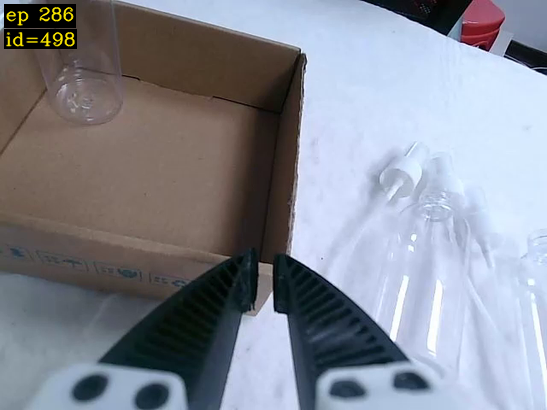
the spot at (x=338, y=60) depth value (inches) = 15.7
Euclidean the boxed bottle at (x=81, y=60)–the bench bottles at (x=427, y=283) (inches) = 11.1
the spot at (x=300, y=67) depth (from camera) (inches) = 11.2
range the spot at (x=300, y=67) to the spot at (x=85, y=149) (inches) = 6.6
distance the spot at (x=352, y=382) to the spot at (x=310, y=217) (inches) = 7.8
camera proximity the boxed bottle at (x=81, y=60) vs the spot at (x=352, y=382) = spot at (x=352, y=382)
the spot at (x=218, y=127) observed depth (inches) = 12.6
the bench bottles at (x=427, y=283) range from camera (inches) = 10.4
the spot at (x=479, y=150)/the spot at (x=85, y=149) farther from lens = spot at (x=479, y=150)
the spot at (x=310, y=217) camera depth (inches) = 10.8
